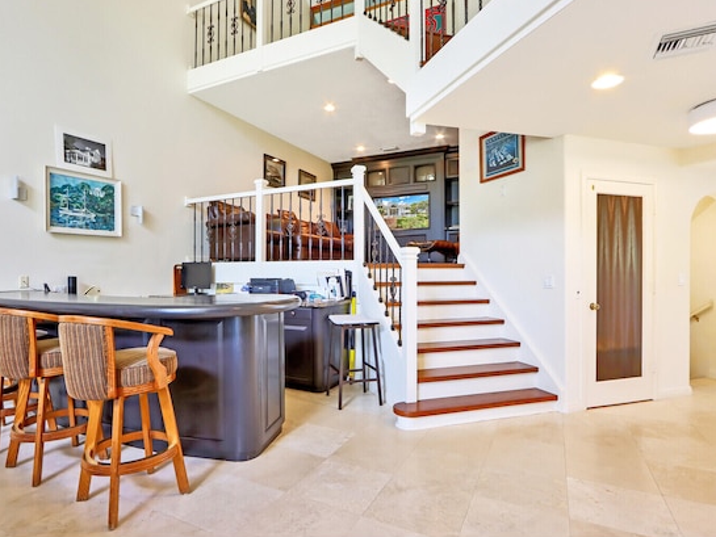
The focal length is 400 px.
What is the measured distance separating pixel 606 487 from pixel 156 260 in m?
4.84

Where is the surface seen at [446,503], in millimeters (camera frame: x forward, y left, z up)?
(2048, -433, -1166)

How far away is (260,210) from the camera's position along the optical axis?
4.94m

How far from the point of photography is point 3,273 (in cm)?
345

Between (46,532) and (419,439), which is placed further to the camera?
(419,439)

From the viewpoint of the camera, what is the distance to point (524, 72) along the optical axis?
240cm

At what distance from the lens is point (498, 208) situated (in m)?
4.31

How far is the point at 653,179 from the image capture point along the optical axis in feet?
12.8

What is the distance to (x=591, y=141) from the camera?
143 inches

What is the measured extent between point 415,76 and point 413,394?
253 centimetres

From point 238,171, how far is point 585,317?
5076mm

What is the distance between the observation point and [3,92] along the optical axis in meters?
3.44

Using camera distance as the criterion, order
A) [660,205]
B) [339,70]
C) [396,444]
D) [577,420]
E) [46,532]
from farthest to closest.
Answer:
[339,70]
[660,205]
[577,420]
[396,444]
[46,532]

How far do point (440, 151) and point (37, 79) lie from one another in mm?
6057

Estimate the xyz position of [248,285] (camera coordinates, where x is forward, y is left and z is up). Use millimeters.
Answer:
(4385, 1206, -185)

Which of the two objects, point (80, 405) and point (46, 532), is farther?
point (80, 405)

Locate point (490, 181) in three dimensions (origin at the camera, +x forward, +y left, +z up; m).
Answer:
(4.41, -1.43, 0.95)

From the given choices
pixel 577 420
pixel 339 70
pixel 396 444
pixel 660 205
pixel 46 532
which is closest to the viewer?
pixel 46 532

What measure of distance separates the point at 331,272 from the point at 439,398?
171 centimetres

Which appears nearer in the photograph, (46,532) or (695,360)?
(46,532)

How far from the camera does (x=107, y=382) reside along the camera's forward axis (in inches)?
69.5

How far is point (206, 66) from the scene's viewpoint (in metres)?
5.17

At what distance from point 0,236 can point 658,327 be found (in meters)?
6.09
